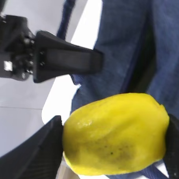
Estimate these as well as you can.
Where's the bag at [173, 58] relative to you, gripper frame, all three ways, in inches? 2.2 in to the right, 1.0 in up, 2.7 in forward
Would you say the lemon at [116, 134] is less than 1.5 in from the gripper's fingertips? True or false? True
